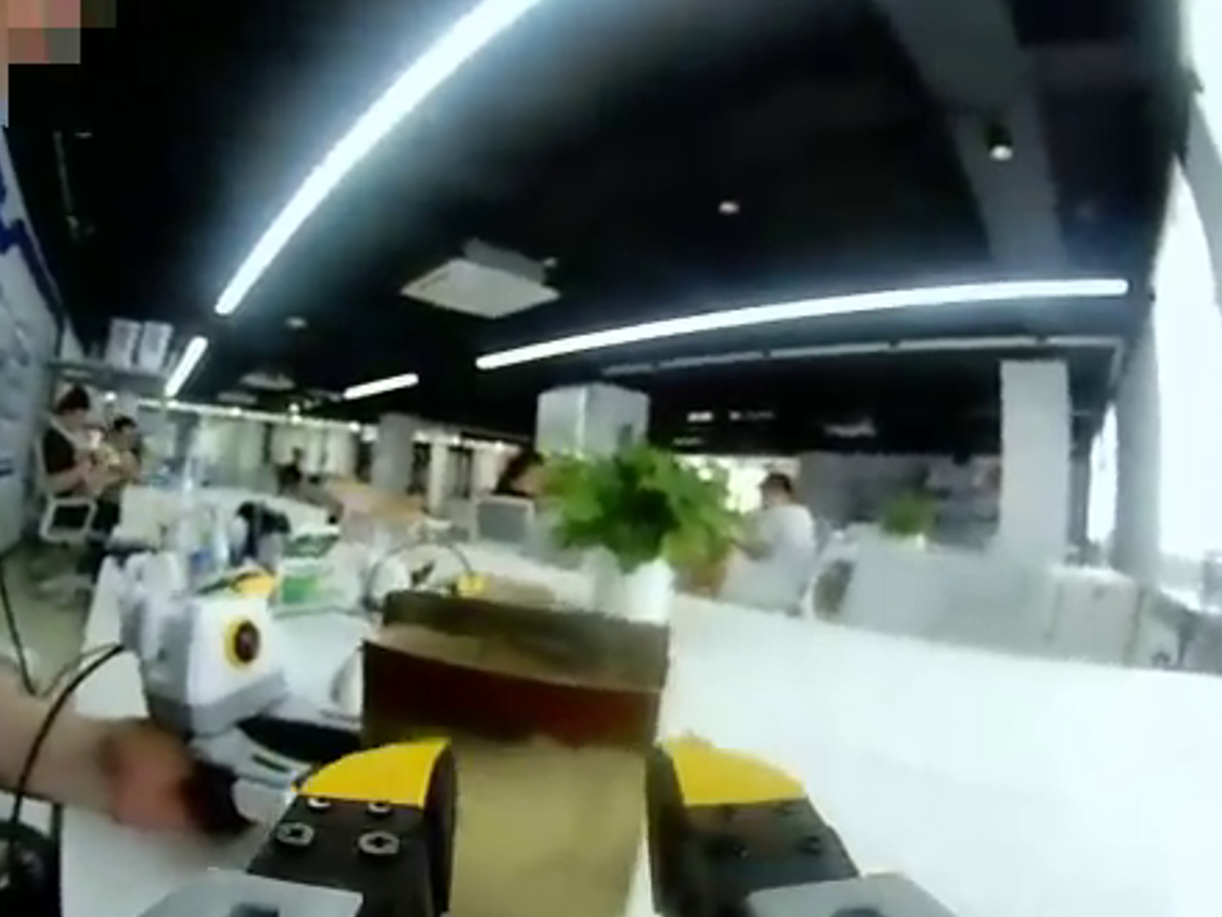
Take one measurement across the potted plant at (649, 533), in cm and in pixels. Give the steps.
Actual size ≈ 30.2 cm
Edges: (564, 548), (734, 520)
Size in the image = √((734 − 564)² + (548 − 520)²) = 172 px
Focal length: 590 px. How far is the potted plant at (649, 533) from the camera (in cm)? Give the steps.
Distance from the camera = focal length × actual size / size in the image = 590 × 30.2 / 172 = 103.6 cm
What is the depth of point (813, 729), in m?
0.53
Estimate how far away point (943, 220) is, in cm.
272.2
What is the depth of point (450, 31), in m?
1.64
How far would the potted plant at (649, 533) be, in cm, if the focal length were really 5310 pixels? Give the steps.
Distance from the camera = focal length × actual size / size in the image = 5310 × 30.2 / 172 = 932.3 cm
